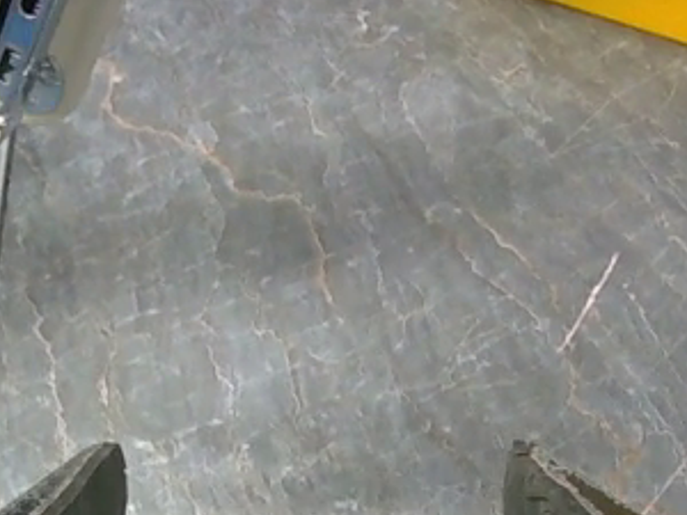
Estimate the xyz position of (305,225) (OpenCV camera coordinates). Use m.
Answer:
(-0.021, -0.017, 0.498)

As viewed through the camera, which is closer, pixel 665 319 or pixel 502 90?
pixel 665 319

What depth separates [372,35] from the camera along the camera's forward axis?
591 millimetres

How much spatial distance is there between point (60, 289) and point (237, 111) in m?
0.157

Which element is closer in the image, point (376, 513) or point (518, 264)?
point (376, 513)

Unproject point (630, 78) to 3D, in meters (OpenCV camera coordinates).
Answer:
(0.170, -0.104, 0.546)

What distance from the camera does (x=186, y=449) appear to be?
0.419m

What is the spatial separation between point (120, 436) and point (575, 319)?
9.11 inches

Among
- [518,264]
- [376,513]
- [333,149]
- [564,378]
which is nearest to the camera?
[376,513]

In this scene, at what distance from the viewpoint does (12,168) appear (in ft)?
1.794

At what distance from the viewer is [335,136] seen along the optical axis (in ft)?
1.768

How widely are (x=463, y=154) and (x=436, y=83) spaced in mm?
61

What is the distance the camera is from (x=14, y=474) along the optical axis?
0.419 m

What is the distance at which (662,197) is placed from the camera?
488 millimetres

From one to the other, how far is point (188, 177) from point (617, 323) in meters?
0.254

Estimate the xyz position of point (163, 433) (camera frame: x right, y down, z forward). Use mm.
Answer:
(-87, 85, 425)

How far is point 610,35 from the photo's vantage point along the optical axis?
0.571 metres

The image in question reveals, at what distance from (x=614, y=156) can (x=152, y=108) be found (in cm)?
27.9

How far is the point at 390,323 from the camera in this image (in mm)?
453

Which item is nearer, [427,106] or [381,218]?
[381,218]

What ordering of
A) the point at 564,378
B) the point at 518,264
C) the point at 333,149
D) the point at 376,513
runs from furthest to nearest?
the point at 333,149 → the point at 518,264 → the point at 564,378 → the point at 376,513

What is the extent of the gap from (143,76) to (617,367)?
0.348 m

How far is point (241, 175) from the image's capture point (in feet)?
1.725
